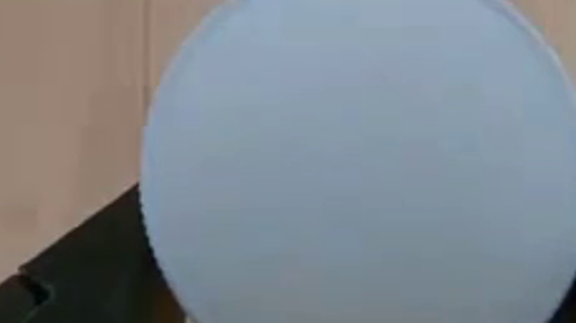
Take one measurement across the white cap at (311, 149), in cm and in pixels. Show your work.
Actual span ~ 4.5 cm
Edges: (164, 76), (573, 280)
Span in the image = sqrt((573 - 164)**2 + (280 - 76)**2) = 457 px
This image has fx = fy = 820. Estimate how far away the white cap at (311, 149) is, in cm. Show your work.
Distance from the camera = focal length * actual span / span in the image = 820 * 4.5 / 457 = 8.1 cm
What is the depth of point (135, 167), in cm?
26.7
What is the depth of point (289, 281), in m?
0.08
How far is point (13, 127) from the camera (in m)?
0.27
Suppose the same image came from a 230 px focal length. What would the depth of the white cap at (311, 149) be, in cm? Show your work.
Distance from the camera = focal length * actual span / span in the image = 230 * 4.5 / 457 = 2.3 cm
